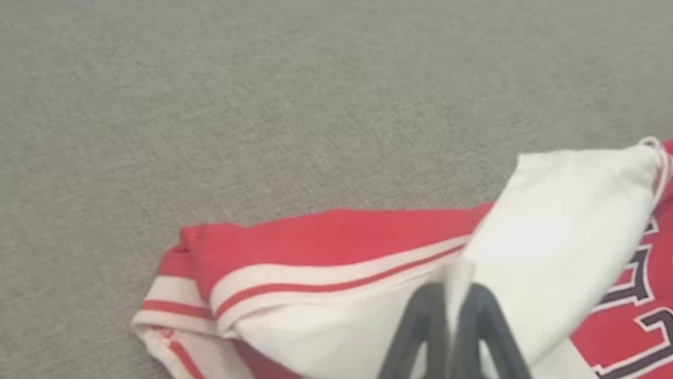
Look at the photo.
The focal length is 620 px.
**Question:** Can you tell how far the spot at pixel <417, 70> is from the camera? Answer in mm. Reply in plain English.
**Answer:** Measured from the camera, the spot at pixel <417, 70> is 326 mm away.

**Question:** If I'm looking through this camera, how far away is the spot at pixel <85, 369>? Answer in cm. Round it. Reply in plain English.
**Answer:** In this image, the depth of the spot at pixel <85, 369> is roughly 20 cm.

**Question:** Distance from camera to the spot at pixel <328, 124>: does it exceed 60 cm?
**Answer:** no

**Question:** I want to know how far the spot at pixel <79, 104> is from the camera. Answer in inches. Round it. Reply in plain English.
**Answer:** In camera coordinates, the spot at pixel <79, 104> has a depth of 11 in.

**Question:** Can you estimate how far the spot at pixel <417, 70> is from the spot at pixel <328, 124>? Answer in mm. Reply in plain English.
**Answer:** The spot at pixel <417, 70> lies at a distance from the spot at pixel <328, 124> of about 68 mm.

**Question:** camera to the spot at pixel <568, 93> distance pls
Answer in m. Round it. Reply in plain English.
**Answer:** The z-distance from the camera to the spot at pixel <568, 93> is 0.33 m.

